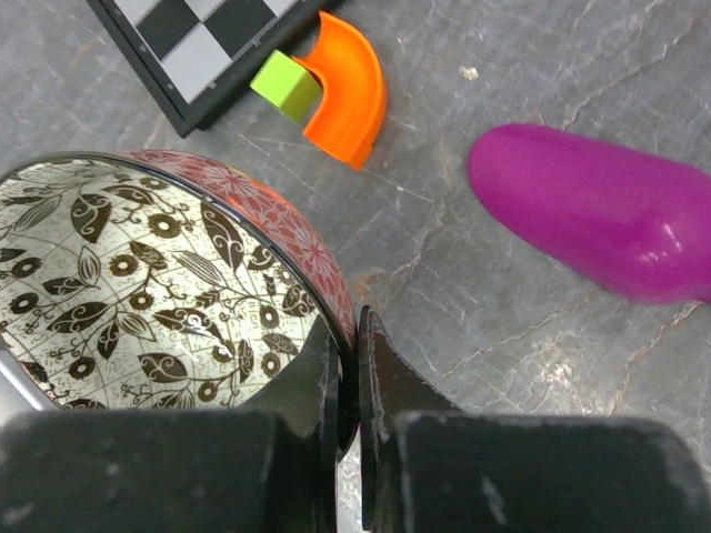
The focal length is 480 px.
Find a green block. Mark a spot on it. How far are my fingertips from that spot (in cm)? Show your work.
Where the fingertips would meet: at (351, 322), depth ≈ 15.0 cm
Green block: at (284, 83), depth ≈ 25.6 cm
Ahead = object depth − fingertip depth = 25.6 − 15.0 = 10.6 cm
Right of the fingertips ≈ -3.7 cm
Down from the fingertips ≈ -11.5 cm
Total distance = √(ahead² + right² + down²) = √(10.6² + (-3.7)² + (-11.5)²) = 16.1 cm
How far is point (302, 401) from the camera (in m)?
0.08
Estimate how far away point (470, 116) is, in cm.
25.0
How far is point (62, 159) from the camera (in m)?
0.11
